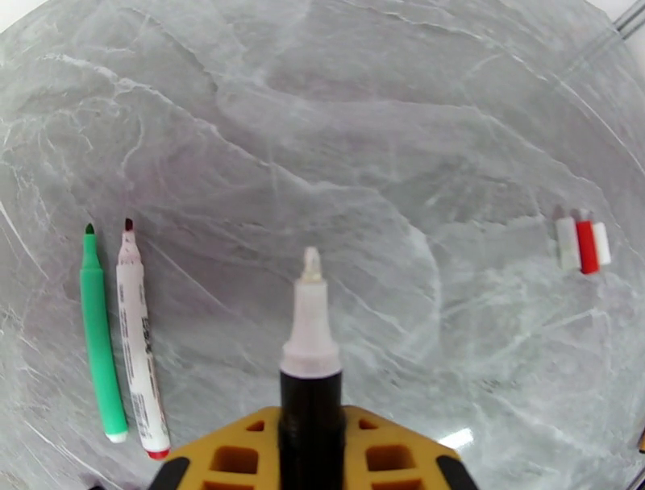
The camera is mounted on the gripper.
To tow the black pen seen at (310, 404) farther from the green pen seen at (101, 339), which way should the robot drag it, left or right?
Right.

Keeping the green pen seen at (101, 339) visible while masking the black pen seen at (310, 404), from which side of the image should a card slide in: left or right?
Right.

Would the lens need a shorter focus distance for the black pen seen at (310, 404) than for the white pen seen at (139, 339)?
Yes.

